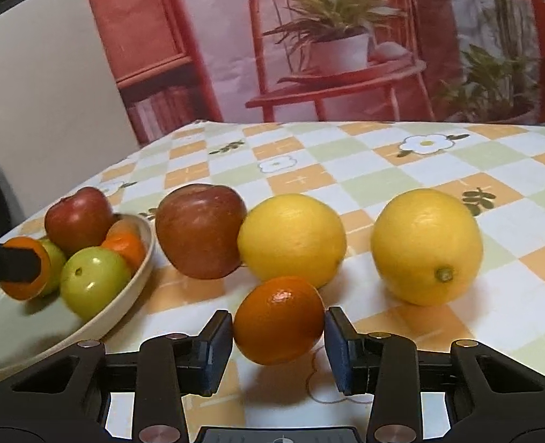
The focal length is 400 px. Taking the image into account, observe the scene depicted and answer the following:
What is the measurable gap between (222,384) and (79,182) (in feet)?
3.998

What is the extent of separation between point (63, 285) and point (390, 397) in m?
0.214

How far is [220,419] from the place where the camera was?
0.532 feet

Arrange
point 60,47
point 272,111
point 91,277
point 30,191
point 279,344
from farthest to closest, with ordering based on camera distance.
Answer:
point 30,191 → point 60,47 → point 272,111 → point 91,277 → point 279,344

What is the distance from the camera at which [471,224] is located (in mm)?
167

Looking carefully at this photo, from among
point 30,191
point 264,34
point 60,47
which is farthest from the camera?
point 30,191

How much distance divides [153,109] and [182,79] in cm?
9.6

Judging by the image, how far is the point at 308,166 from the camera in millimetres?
386

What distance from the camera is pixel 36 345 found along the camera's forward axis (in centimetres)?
23.4

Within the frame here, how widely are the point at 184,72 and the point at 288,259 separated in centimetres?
75.4

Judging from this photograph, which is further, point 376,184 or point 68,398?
point 376,184

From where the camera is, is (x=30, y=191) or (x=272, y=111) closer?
(x=272, y=111)

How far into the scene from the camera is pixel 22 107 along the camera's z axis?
1075 millimetres

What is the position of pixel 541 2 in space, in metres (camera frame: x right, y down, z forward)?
(0.762, -0.625, 0.819)

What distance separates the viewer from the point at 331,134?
45.7cm

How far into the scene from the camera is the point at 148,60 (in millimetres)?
813

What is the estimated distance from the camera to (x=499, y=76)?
921mm

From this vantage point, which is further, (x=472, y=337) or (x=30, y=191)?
(x=30, y=191)

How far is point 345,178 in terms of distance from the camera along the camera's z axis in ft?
1.125

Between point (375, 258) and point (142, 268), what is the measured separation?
14.3 cm

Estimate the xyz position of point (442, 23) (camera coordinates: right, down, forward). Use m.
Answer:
(0.425, -0.498, 0.851)

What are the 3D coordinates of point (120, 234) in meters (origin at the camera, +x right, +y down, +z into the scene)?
(-0.112, 0.009, 0.279)

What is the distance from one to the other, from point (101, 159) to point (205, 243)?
1103 mm
